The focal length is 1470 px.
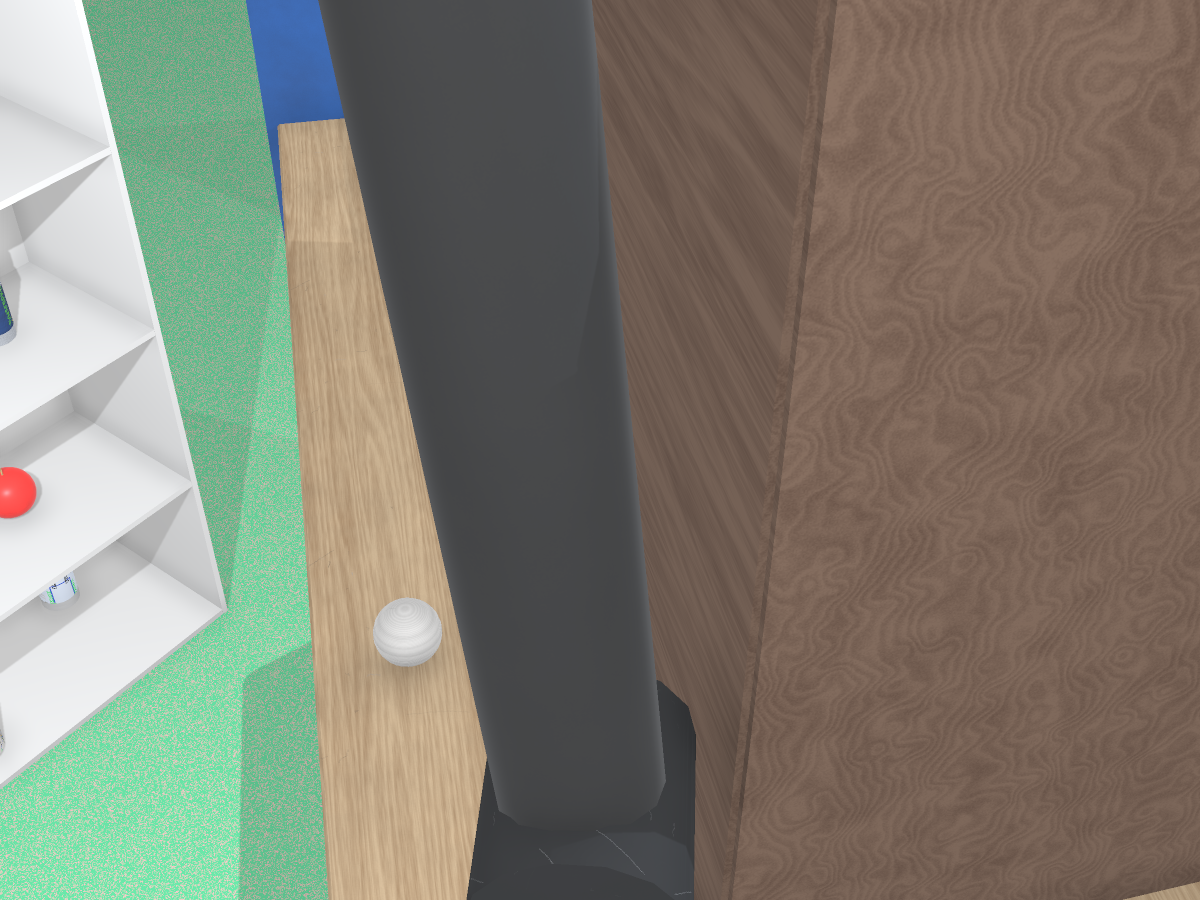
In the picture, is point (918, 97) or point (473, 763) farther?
point (473, 763)

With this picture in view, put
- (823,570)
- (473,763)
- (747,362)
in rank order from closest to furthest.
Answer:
(747,362), (823,570), (473,763)

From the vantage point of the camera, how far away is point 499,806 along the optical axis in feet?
1.76

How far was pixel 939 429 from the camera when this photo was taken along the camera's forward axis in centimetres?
48.7

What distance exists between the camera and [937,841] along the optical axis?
662 mm

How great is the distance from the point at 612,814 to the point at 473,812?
0.28 metres

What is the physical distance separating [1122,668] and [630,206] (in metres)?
0.28

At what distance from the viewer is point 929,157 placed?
1.358ft

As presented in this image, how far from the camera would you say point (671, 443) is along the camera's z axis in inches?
24.08

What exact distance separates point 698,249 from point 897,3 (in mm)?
157

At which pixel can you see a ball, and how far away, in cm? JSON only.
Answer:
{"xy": [407, 632], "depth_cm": 83.2}

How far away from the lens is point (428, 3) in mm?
317

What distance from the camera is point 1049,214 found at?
43.8cm

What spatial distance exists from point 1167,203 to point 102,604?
190.4cm

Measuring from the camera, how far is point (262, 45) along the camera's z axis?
1286mm

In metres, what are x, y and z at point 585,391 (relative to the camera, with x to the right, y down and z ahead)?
(-0.004, -0.016, 0.399)

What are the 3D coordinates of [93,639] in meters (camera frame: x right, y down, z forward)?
(-0.709, 0.265, 2.057)

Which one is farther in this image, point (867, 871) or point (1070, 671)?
point (867, 871)
